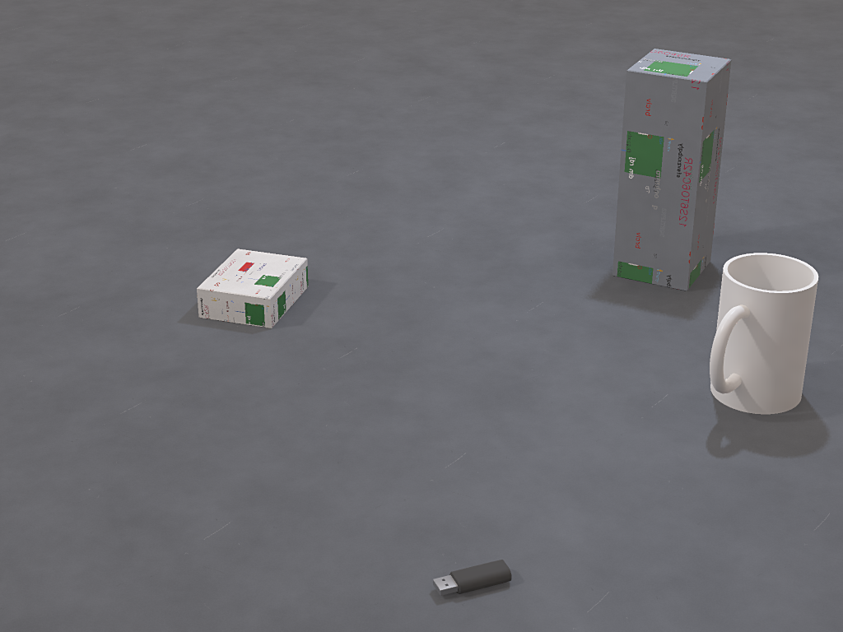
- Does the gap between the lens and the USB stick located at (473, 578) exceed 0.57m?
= yes
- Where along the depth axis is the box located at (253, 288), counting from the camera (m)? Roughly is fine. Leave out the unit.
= 1.20
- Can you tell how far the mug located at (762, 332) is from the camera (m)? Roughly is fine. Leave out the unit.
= 1.04
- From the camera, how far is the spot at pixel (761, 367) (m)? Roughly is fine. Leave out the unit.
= 1.06
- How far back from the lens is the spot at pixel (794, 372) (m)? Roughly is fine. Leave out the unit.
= 1.07
